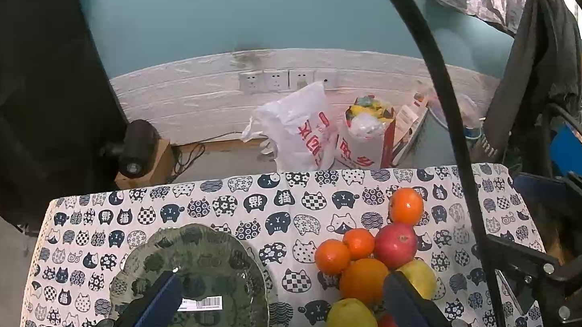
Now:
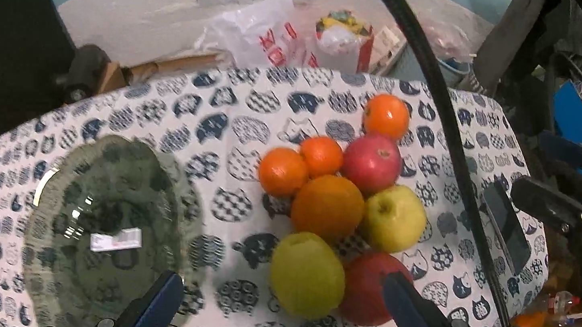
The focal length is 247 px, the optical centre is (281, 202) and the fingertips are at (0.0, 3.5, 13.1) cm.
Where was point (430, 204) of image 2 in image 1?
[444, 269]
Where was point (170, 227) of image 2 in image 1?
[251, 297]
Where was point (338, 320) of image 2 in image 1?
out of view
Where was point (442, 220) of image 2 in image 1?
[453, 280]
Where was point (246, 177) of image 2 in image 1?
[306, 261]
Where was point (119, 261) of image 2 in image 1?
[201, 320]
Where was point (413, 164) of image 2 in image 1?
[429, 239]
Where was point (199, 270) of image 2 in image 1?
[273, 326]
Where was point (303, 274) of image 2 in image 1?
[349, 325]
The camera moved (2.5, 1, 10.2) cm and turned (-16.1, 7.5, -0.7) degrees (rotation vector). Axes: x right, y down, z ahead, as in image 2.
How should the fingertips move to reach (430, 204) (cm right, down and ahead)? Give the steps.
In image 1: (444, 269)
Lens distortion: too large to triangulate
Depth by eye ~ 29.0 cm
Right of the camera ~ 20.1 cm
Down from the camera ~ 0.2 cm
From the fingertips = (right, down, depth) - fingertips = (20.1, 0.2, 29.0) - (0.0, 3.5, 13.1) = (20.1, -3.3, 15.9) cm
If I closed now, would that point be between the fingertips? no
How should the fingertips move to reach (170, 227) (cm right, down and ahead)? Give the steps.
In image 1: (251, 297)
Lens distortion: too large to triangulate
Depth by eye ~ 23.5 cm
Right of the camera ~ -11.4 cm
Down from the camera ~ 2.6 cm
From the fingertips = (right, down, depth) - fingertips = (-11.4, 2.6, 23.5) - (0.0, 3.5, 13.1) = (-11.4, -0.9, 10.4) cm
If I closed now, would that point be between the fingertips? no
